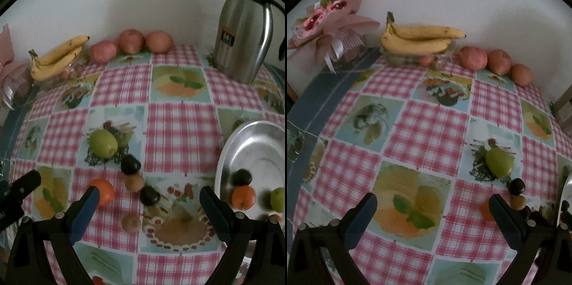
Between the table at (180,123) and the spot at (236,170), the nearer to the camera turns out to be the spot at (236,170).
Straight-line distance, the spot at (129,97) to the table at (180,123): 0.11 m.
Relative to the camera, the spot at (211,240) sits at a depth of 0.13 m.
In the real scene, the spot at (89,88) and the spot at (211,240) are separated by 0.38 m, point to point.
